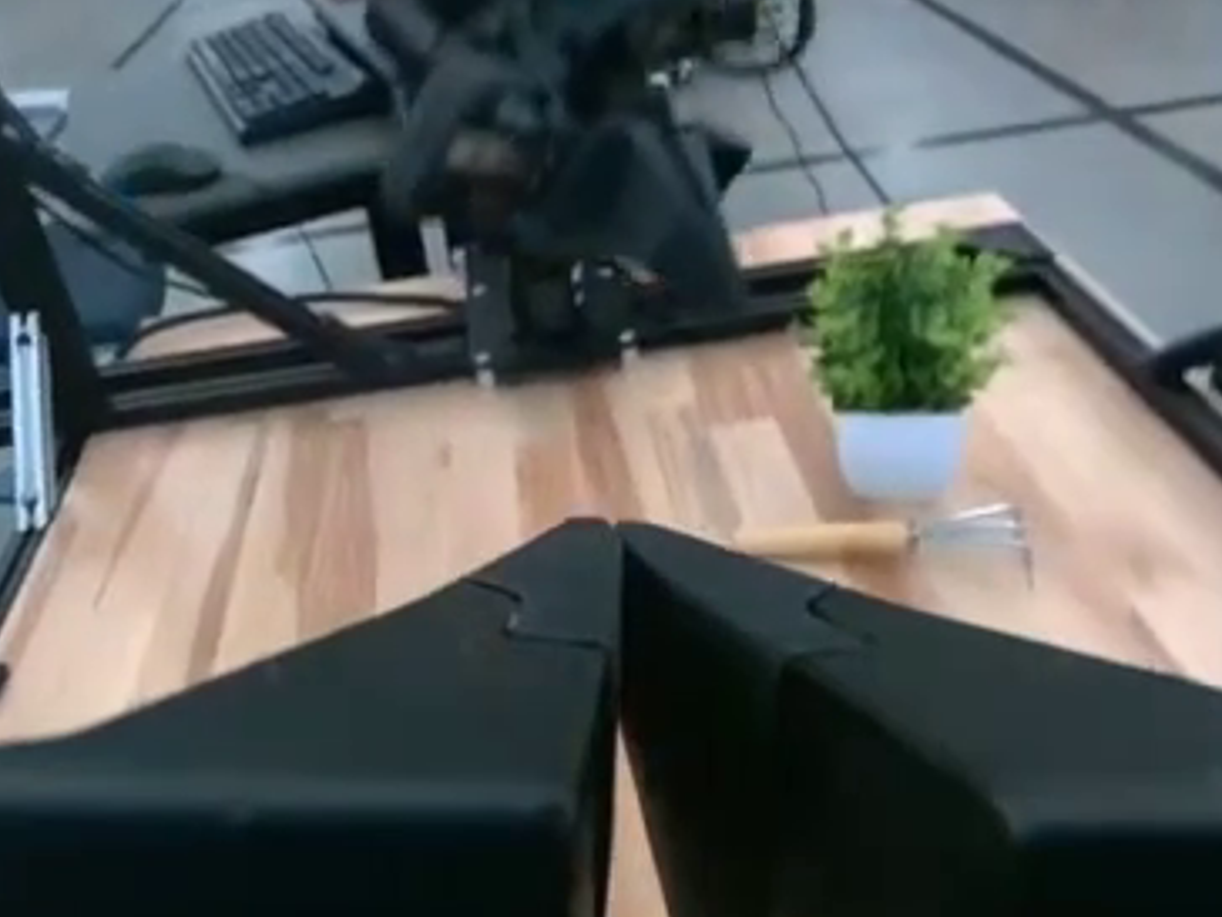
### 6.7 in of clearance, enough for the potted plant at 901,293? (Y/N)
Y

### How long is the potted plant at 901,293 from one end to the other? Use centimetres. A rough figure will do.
approx. 16 cm

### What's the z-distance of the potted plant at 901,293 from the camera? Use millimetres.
approx. 573 mm

